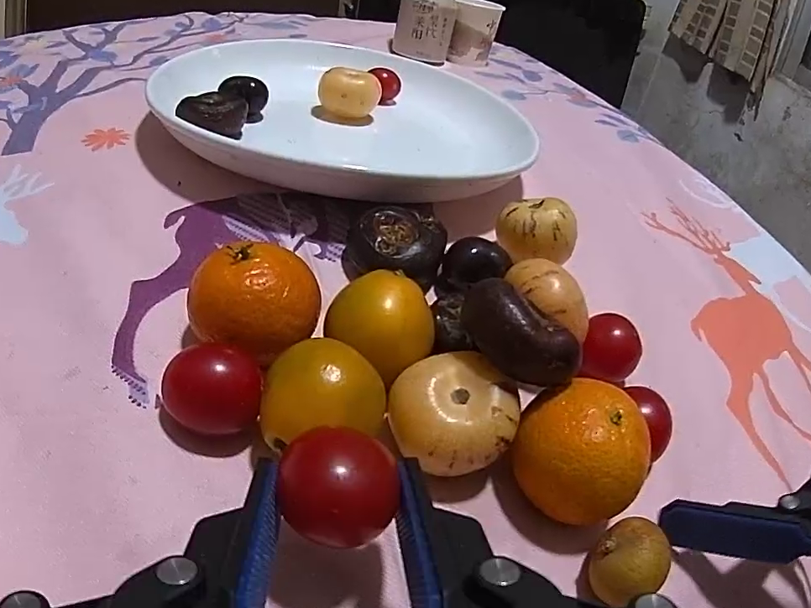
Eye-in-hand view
Operator: Which edge of the image, left or right, should be trimmed inward to remove the glossy round red tomato at column 336, row 478 while keeping the small red fruit at column 653, row 406?
Robot: left
Operator: Which way would a fan aimed from the glossy round red tomato at column 336, row 478 at the small red fruit at column 653, row 406 push the air, right or left as seen by the camera?
Robot: right
